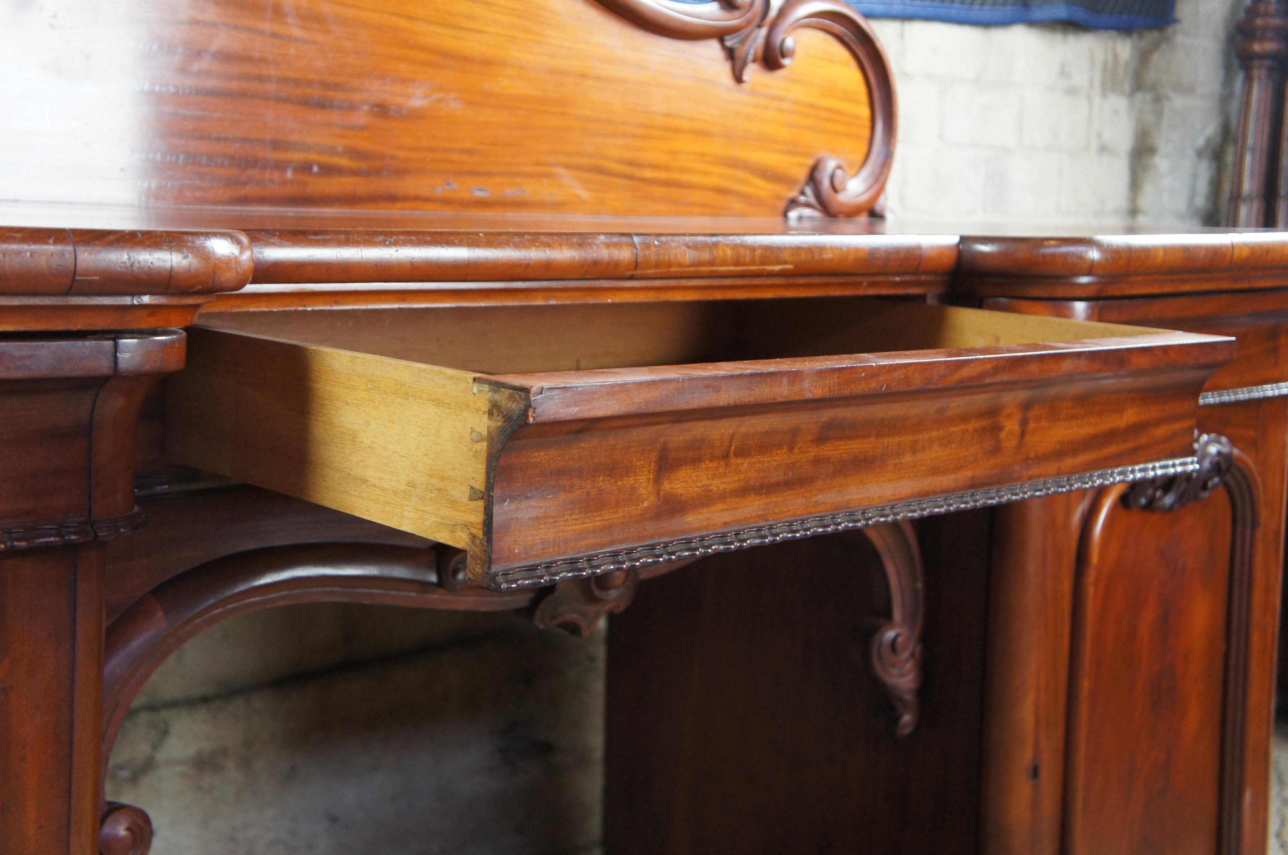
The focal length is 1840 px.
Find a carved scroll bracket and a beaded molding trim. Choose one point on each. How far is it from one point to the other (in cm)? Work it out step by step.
Carved scroll bracket: pixel (902, 621), depth ≈ 195.1 cm
Beaded molding trim: pixel (826, 524), depth ≈ 136.4 cm
Gap across the image ≈ 19.3 cm
Depth gap = 195.1 - 136.4 = 58.7 cm
Straight-line distance = sqrt(gap across the image^2 + depth gap^2) = sqrt(19.3^2 + 58.7^2) = 61.8 cm
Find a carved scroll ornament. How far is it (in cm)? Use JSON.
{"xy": [1186, 482], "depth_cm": 200.4}
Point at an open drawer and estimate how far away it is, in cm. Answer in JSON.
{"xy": [678, 421], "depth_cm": 124.7}
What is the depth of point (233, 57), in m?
1.841
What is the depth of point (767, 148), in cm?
235.3
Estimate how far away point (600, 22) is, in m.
2.136
